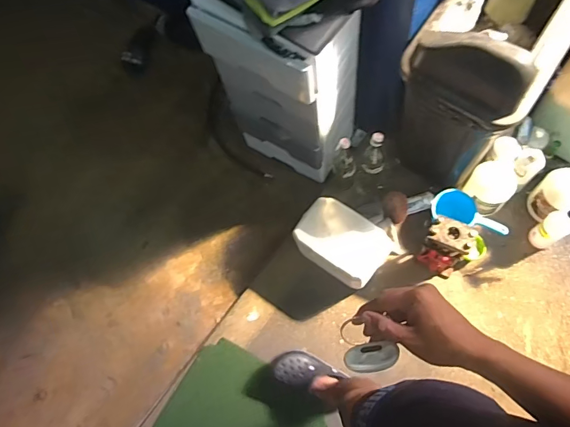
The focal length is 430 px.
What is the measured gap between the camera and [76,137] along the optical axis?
6.595 ft

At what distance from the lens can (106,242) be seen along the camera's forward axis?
1.72 meters

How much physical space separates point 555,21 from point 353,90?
64.4 cm

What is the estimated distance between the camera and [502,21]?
3.875 ft

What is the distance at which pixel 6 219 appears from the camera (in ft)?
5.96

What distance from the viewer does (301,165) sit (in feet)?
5.30

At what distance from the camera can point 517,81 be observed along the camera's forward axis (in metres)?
0.99

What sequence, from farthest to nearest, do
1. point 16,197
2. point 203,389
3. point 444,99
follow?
point 16,197
point 203,389
point 444,99

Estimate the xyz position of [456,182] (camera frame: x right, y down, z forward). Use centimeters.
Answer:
(61.1, -11.0, 145.8)

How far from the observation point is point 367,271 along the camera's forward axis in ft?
4.36

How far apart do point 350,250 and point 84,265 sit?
1.01 metres

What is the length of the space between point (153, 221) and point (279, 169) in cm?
52.6

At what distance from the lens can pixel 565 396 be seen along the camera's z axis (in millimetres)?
366

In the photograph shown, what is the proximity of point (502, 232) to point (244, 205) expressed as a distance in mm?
939

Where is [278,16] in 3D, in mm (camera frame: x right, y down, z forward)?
(-9, -432, 984)

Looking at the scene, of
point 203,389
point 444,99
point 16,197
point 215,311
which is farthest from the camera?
point 16,197

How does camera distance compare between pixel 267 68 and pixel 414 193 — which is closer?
pixel 267 68

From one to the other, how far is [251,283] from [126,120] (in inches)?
38.69

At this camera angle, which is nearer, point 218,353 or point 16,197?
point 218,353

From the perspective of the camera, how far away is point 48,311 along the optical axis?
159.1 centimetres

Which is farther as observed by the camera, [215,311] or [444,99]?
[215,311]

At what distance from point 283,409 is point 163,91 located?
1396mm

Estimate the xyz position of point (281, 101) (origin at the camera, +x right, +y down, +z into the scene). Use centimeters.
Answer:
(-0.4, -32.7, 129.8)
